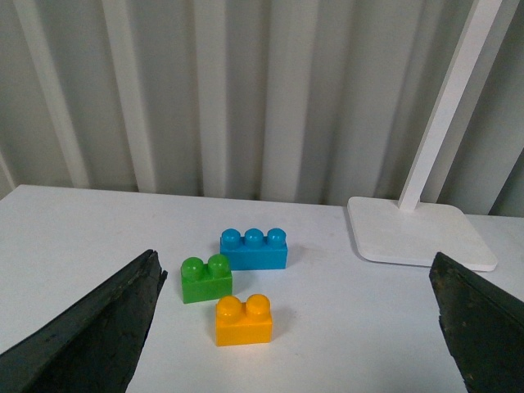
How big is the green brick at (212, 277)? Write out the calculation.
True size ≈ 6.3 cm
Endpoints: (181, 281), (231, 275)
Apparent size = √((231 - 181)² + (281 - 275)²) = 50 px
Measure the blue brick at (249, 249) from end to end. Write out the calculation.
True size ≈ 9.5 cm
Endpoints: (220, 249), (286, 249)
Apparent size = 286 - 220 = 66 px
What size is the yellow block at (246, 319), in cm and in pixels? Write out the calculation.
True size ≈ 6.2 cm
Endpoints: (215, 321), (271, 318)
Apparent size = √((271 - 215)² + (321 - 318)²) = 56 px
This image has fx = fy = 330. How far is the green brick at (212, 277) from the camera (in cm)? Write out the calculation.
Depth = focal length × true size / apparent size = 330 × 6.3 / 50 = 41.6 cm
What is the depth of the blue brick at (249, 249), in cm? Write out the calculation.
Depth = focal length × true size / apparent size = 330 × 9.5 / 66 = 47.5 cm
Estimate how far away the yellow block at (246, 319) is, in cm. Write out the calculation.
Depth = focal length × true size / apparent size = 330 × 6.2 / 56 = 36.5 cm
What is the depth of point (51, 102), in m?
0.59
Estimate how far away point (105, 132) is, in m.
0.66
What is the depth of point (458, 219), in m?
0.61
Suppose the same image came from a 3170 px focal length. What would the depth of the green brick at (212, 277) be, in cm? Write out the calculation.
Depth = focal length × true size / apparent size = 3170 × 6.3 / 50 = 399.4 cm
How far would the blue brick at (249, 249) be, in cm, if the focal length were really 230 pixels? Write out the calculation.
Depth = focal length × true size / apparent size = 230 × 9.5 / 66 = 33.1 cm
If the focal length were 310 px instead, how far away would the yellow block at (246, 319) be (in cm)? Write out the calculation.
Depth = focal length × true size / apparent size = 310 × 6.2 / 56 = 34.3 cm
